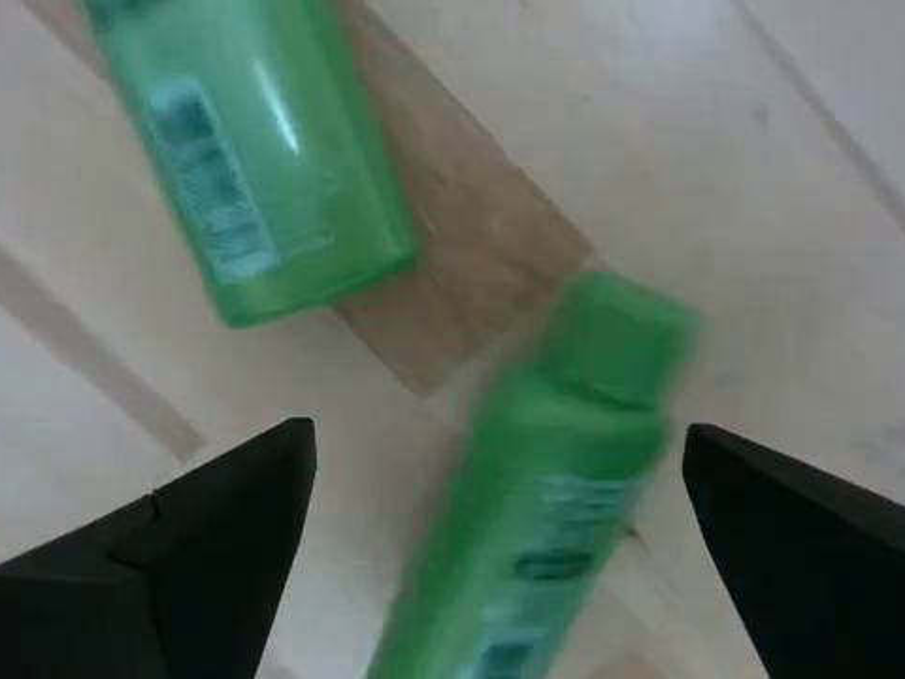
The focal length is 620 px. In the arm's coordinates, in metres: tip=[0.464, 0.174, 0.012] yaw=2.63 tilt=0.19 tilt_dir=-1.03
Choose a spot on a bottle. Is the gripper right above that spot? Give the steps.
Bottle: at (566, 442)
Where the gripper would land: (503, 446)
Error right in the image ≈ 0.010 m
Error up in the image ≈ 0.005 m
Image right, in the arm's axes = (cos(yaw), sin(yaw)) = (cos(2.63), sin(2.63)) = (-0.872, 0.490)
Image up, in the arm's axes = (-sin(yaw), cos(yaw)) = (-0.490, -0.872)
Move = error right * image right + error up * image up = 0.010 * (-0.872, 0.490) + 0.005 * (-0.490, -0.872) = (-0.011, 0.001) m
New position = tip + move = (0.464, 0.174) + (-0.011, 0.001) = (0.453, 0.175) m
Distance to move = sqrt((-0.011)^2 + 0.001^2) = 0.011 m
Lined up (within 0.02 m)? 0.011 < 0.02, so yes
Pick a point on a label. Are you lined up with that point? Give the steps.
Label: at (198, 151)
Where the gripper would land: (503, 446)
Error right in the image ≈ -0.047 m
Error up in the image ≈ 0.051 m
Image right, in the arm's axes = (cos(yaw), sin(yaw)) = (cos(2.63), sin(2.63)) = (-0.872, 0.490)
Image up, in the arm's axes = (-sin(yaw), cos(yaw)) = (-0.490, -0.872)
Move = error right * image right + error up * image up = -0.047 * (-0.872, 0.490) + 0.051 * (-0.490, -0.872) = (0.016, -0.068) m
New position = tip + move = (0.464, 0.174) + (0.016, -0.068) = (0.480, 0.106) m
Distance to move = sqrt(0.016^2 + (-0.068)^2) = 0.070 m
Lined up (within 0.02 m)? 0.070 >= 0.02, so no
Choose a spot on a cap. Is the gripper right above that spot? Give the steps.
Cap: at (617, 340)
Where the gripper would land: (503, 446)
Error right in the image ≈ 0.018 m
Error up in the image ≈ 0.021 m
Image right, in the arm's axes = (cos(yaw), sin(yaw)) = (cos(2.63), sin(2.63)) = (-0.872, 0.490)
Image up, in the arm's axes = (-sin(yaw), cos(yaw)) = (-0.490, -0.872)
Move = error right * image right + error up * image up = 0.018 * (-0.872, 0.490) + 0.021 * (-0.490, -0.872) = (-0.026, -0.009) m
New position = tip + move = (0.464, 0.174) + (-0.026, -0.009) = (0.438, 0.165) m
Distance to move = sqrt((-0.026)^2 + (-0.009)^2) = 0.028 m
Lined up (within 0.02 m)? 0.028 >= 0.02, so no
